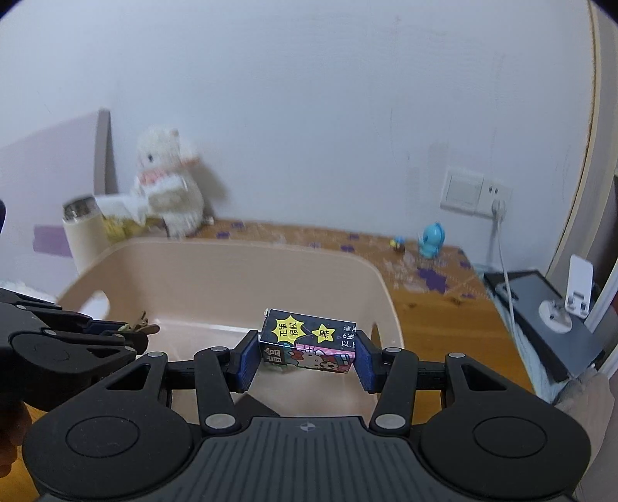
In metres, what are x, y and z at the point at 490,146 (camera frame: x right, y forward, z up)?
(0.388, 0.480, 0.265)

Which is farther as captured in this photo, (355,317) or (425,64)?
(425,64)

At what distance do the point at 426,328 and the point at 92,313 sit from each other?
1.631 ft

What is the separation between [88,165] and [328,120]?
574 millimetres

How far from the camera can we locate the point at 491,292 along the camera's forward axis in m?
0.545

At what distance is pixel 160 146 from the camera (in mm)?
465

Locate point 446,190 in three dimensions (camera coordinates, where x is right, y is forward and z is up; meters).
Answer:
(0.297, 0.549, 0.173)

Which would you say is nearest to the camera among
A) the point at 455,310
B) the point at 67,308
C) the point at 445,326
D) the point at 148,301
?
the point at 67,308

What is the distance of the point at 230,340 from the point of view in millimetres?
335

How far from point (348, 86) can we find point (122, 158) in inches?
22.14

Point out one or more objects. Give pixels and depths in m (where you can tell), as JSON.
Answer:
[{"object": "blue figurine", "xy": [433, 239], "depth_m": 0.530}, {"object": "small dark cartoon-printed box", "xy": [309, 342], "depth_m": 0.132}, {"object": "phone stand", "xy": [572, 301]}]

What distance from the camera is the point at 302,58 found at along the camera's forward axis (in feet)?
1.450

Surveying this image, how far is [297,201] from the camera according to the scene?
60.6 centimetres

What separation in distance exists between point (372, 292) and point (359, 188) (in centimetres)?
36.1

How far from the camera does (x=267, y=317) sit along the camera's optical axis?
0.140 meters

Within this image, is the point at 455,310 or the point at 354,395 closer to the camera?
the point at 354,395

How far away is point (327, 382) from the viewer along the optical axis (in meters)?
0.294

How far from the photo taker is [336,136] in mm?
524
